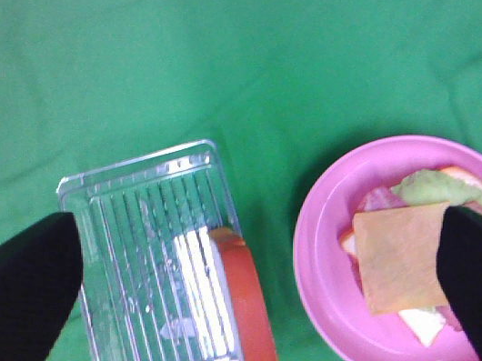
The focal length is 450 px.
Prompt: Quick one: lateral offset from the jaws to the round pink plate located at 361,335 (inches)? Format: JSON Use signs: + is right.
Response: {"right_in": 3.5}

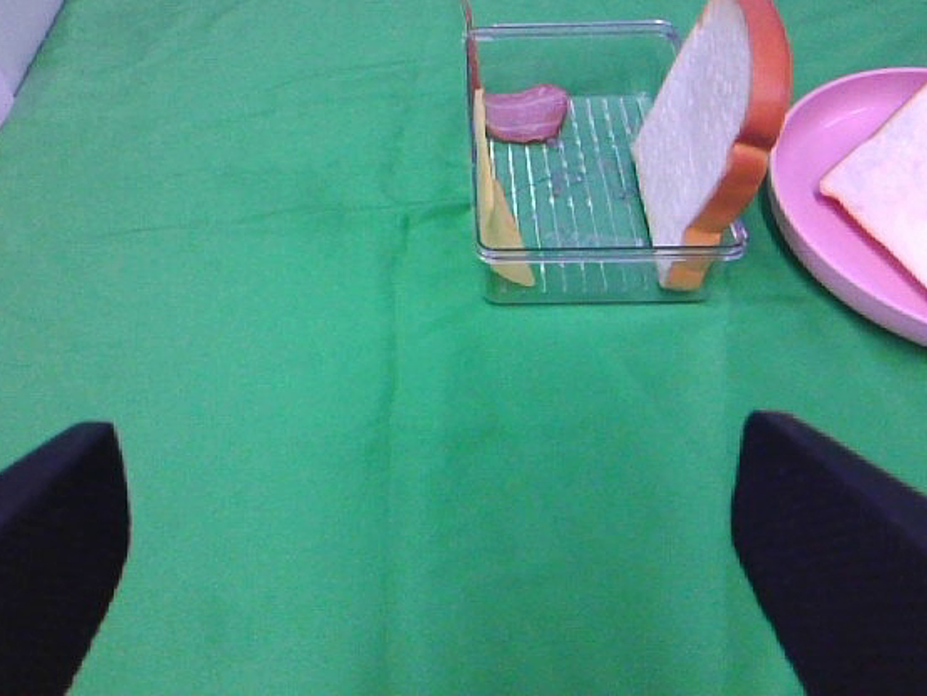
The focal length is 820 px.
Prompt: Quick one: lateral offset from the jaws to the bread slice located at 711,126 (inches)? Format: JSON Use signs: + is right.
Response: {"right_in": 5.5}

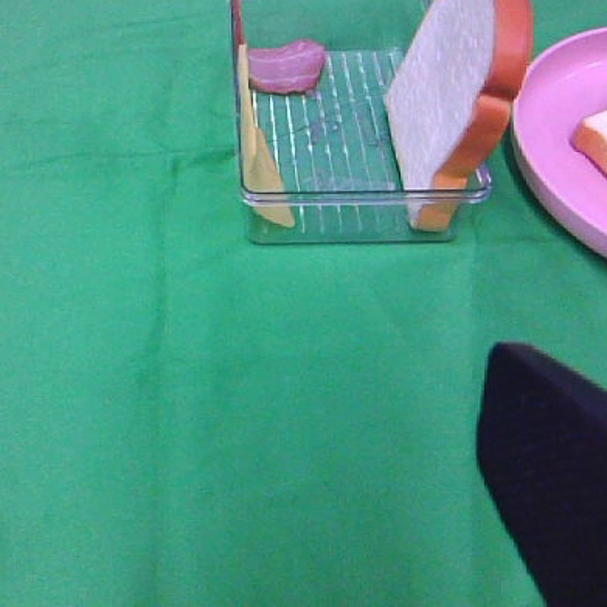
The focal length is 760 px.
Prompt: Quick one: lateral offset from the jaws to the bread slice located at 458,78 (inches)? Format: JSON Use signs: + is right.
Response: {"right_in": 5.5}

